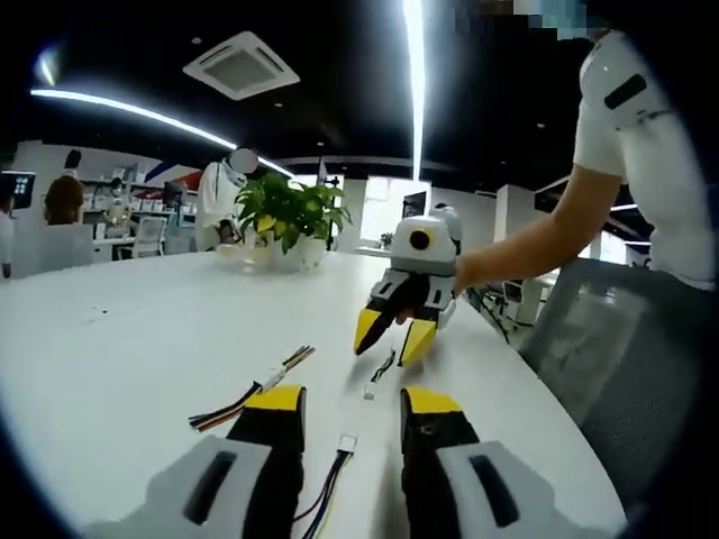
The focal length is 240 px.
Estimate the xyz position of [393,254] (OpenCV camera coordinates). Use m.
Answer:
(0.044, -0.029, 0.274)

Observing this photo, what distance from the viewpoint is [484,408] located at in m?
0.162

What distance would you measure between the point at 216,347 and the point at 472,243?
573.9 centimetres

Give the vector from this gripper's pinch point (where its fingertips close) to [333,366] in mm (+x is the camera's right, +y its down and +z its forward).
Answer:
(-21, 36, 99)

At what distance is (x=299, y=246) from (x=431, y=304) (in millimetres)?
542

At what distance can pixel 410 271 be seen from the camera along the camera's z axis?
0.275 metres

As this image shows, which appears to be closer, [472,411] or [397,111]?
[472,411]

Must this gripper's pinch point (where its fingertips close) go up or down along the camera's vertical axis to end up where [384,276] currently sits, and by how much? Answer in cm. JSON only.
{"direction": "up", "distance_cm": 5.3}

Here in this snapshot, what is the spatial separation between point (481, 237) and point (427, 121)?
3217 millimetres

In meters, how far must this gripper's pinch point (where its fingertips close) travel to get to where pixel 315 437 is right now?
0.057

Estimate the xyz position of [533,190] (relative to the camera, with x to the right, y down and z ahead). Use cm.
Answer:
(396.3, -199.7, 394.1)

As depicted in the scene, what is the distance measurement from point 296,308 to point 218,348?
183mm

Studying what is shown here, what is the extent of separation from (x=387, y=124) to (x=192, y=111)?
3.171m

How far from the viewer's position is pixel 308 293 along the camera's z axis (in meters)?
0.496

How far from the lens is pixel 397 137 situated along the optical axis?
11.536 ft

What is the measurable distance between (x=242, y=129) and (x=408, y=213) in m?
3.344

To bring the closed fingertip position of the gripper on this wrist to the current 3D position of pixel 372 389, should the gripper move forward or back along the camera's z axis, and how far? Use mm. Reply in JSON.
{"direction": "forward", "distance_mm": 62}

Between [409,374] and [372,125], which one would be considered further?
[372,125]

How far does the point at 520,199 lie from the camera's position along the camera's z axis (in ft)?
13.162

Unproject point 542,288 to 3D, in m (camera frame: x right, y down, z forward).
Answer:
(2.828, 0.132, 2.795)

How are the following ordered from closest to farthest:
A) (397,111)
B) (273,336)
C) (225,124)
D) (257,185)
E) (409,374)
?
(409,374)
(273,336)
(257,185)
(397,111)
(225,124)

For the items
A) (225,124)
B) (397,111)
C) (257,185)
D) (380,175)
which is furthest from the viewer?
(380,175)

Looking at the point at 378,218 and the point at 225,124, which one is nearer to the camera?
the point at 225,124

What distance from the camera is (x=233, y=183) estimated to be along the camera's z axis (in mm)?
1376

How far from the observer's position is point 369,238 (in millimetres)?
5689

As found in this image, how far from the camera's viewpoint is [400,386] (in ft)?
0.646

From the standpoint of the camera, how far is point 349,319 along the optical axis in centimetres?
36.7
